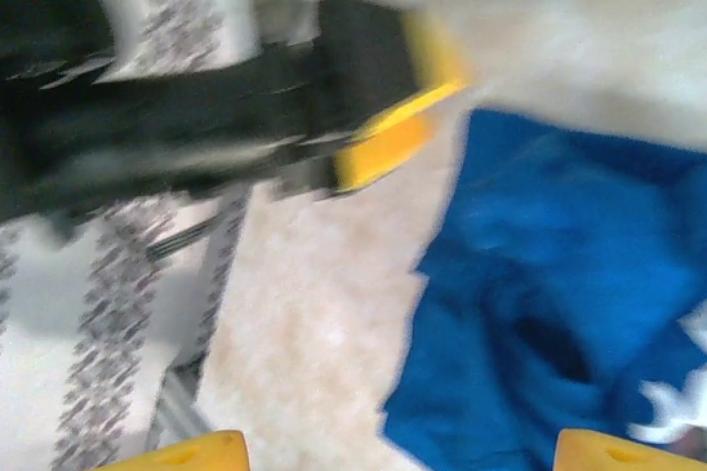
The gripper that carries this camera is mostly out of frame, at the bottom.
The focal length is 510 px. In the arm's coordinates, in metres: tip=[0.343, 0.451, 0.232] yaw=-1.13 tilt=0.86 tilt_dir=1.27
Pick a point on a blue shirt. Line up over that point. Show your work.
Blue shirt: pixel (592, 284)
Where the gripper would land: (664, 364)
Offset right in the picture: about -0.019 m
Offset up in the picture: about 0.037 m
Picture right, in the arm's axes = (cos(yaw), sin(yaw)) = (cos(-1.13), sin(-1.13)) = (0.427, -0.904)
Picture up, in the arm's axes = (-sin(yaw), cos(yaw)) = (0.904, 0.427)
Move = offset right * picture right + offset up * picture up = -0.019 * (0.427, -0.904) + 0.037 * (0.904, 0.427) = (0.025, 0.033) m
Target = tip + move = (0.343, 0.451) + (0.025, 0.033) = (0.368, 0.484) m
Distance to move = sqrt(0.025^2 + 0.033^2) = 0.041 m
Lined up before the move (within 0.02 m)? 0.041 >= 0.02, so no
